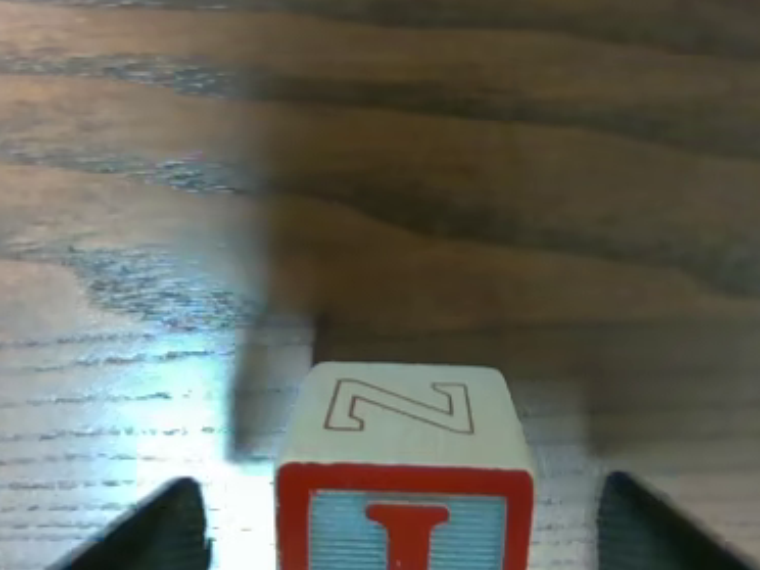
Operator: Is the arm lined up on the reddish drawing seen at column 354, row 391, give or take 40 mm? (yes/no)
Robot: Yes.
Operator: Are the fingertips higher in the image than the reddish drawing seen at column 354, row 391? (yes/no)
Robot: No.
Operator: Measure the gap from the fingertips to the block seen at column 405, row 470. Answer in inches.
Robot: Around 1.0 in.
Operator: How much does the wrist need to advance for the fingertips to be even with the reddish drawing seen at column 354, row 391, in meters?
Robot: Around 0.005 m.
